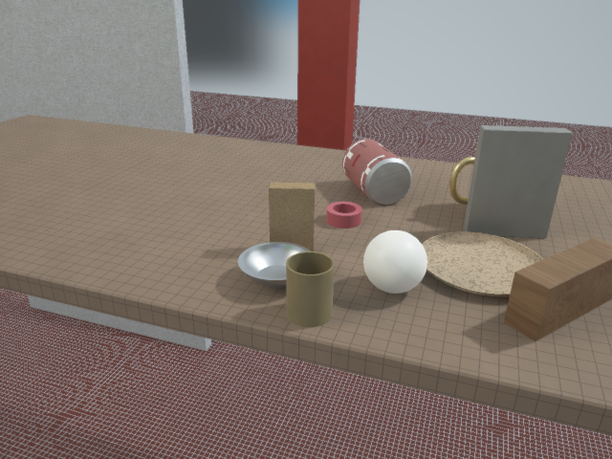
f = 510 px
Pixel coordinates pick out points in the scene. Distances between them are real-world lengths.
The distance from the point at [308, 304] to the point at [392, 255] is 10.0 cm.
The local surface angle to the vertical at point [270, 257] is 46°.
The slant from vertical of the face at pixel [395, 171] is 0°.
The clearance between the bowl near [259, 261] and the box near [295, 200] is 2.2 cm.
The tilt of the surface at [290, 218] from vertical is 0°.
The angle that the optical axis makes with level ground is 26°.
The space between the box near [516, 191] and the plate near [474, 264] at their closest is 1.6 cm.
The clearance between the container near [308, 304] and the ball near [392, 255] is 4.7 cm.
